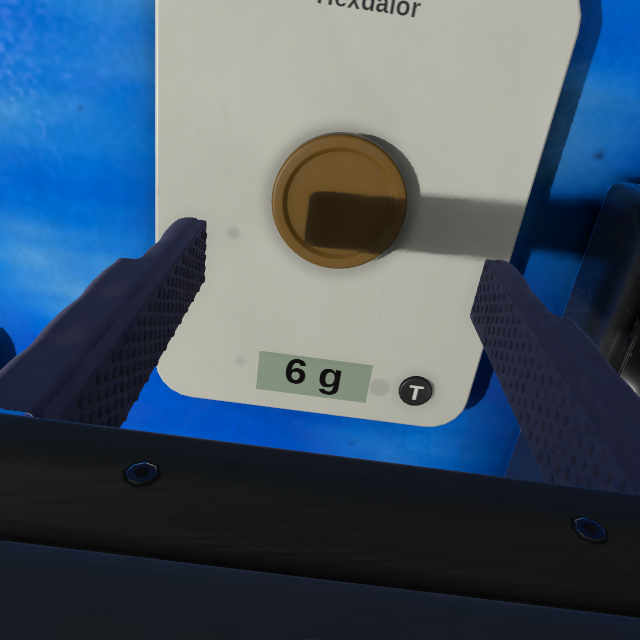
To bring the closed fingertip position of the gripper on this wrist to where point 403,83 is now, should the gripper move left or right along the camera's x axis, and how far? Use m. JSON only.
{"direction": "right", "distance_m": 0.027}

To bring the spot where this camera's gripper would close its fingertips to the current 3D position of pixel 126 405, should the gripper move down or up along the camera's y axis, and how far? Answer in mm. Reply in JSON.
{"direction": "down", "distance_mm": 39}

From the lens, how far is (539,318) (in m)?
0.159

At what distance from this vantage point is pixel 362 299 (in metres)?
0.278

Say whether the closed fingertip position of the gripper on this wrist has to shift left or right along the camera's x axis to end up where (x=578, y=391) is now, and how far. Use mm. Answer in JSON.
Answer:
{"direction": "right", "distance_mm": 50}

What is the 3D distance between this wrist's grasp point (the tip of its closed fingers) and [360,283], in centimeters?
6.7

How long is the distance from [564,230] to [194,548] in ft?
0.862

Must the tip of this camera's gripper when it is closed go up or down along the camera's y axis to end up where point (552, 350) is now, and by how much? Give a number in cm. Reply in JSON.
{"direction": "down", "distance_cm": 2.6}

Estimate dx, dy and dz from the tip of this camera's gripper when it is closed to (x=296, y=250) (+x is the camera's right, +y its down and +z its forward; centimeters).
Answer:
(-1.9, -1.3, 5.0)

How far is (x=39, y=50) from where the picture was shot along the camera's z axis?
24.9 cm

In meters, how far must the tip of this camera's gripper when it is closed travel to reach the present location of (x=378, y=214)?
0.055

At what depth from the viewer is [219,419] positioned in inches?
13.21

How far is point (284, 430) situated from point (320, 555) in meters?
0.277

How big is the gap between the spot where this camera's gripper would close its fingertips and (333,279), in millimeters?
66

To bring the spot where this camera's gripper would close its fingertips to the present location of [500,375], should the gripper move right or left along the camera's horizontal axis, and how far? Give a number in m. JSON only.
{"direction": "right", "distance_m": 0.047}

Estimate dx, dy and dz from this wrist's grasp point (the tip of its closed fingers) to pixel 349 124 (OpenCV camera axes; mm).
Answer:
(4, -66, 34)

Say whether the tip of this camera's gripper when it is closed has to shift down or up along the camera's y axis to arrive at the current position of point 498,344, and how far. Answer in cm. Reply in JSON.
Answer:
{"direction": "down", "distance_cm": 2.6}

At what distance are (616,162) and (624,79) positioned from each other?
0.118 ft

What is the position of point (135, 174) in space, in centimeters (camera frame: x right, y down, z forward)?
(-9.0, -7.1, 27.2)

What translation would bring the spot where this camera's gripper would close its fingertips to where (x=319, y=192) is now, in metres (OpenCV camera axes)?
(-0.008, -0.038, 0.040)
